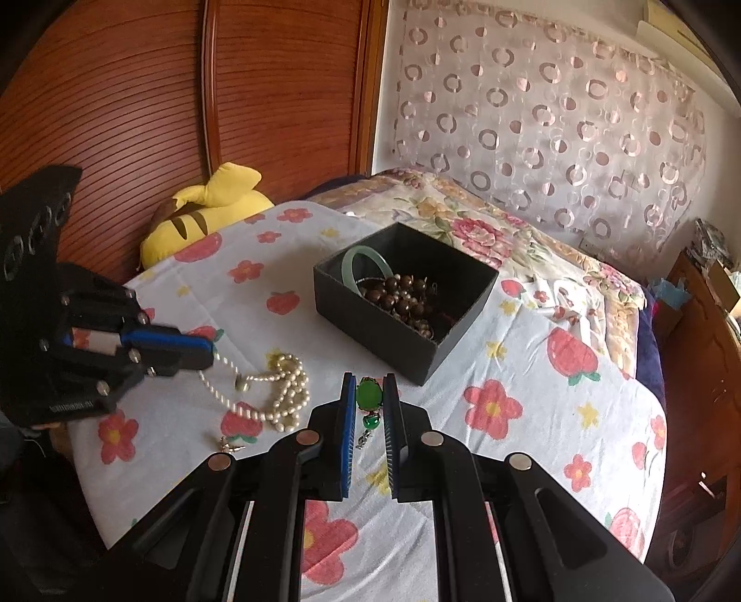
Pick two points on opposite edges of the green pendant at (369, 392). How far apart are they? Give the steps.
Actual size ≈ 1.4 cm
Edge pixels: (369, 377), (369, 410)
Size in pixels = 410 − 377 = 33 px
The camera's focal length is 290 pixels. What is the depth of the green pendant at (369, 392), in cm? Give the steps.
Depth = focal length × actual size / size in pixels = 290 × 1.4 / 33 = 12.3 cm
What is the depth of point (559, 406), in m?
0.218
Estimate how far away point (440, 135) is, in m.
1.734
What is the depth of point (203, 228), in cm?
58.8
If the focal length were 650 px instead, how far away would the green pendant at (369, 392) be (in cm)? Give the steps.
Depth = focal length × actual size / size in pixels = 650 × 1.4 / 33 = 27.6 cm
